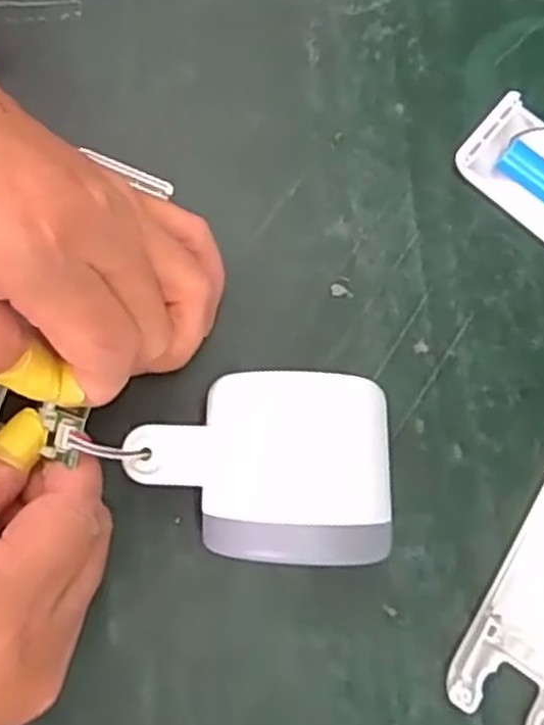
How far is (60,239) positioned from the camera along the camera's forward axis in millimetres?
210

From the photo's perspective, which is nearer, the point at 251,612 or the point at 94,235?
the point at 94,235

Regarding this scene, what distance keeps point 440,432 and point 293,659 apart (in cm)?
9.5

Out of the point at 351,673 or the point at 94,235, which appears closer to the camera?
the point at 94,235

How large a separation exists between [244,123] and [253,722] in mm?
217

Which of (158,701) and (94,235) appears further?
(158,701)

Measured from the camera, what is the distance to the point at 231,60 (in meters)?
0.30

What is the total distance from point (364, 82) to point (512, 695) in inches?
9.14

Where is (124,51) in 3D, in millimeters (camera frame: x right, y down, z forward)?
(-62, -130, 299)

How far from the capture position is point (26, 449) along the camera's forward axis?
0.809 feet

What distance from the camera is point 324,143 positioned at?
1.006ft

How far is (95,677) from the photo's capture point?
27.5cm

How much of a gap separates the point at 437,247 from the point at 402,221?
0.02 meters

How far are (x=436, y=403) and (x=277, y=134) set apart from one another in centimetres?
12.2

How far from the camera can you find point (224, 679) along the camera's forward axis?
283mm

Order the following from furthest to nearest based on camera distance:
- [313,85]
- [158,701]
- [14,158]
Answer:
1. [313,85]
2. [158,701]
3. [14,158]

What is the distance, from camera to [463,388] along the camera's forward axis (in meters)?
0.31

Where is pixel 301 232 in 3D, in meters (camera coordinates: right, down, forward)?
(0.011, -0.053, 0.304)

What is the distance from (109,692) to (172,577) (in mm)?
41

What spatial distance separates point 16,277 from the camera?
0.676ft

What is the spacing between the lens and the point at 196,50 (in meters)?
0.30

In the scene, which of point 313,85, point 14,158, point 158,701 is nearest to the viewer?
point 14,158

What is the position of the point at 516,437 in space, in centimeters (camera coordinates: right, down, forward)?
(9.0, 2.5, 30.6)
